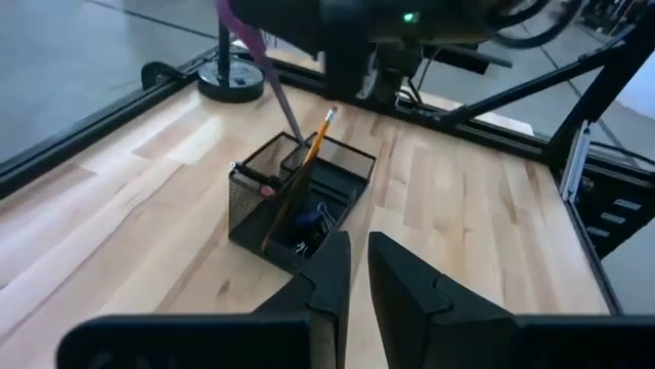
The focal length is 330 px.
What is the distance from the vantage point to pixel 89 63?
2.213 meters

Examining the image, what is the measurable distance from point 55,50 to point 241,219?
2.760 m

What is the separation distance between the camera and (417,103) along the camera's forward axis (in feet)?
2.314

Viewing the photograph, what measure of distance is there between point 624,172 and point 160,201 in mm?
835

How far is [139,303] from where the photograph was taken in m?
0.314

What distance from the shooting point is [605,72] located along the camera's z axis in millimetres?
549

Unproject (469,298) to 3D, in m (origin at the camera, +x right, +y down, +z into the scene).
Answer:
(0.027, 0.022, 0.065)

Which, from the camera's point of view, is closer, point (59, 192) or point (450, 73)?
point (59, 192)

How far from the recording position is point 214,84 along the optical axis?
0.606 metres

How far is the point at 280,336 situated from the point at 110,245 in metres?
0.396

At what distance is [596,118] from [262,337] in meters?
0.752

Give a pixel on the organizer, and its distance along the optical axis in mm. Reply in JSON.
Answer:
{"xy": [297, 205], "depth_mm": 426}

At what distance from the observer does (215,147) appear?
512mm

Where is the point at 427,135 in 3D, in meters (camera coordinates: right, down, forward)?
(0.194, -0.103, 0.664)

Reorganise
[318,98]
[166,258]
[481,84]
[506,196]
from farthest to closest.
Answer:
[481,84], [318,98], [506,196], [166,258]

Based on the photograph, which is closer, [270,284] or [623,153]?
[270,284]

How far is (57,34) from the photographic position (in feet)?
7.940

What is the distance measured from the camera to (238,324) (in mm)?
34
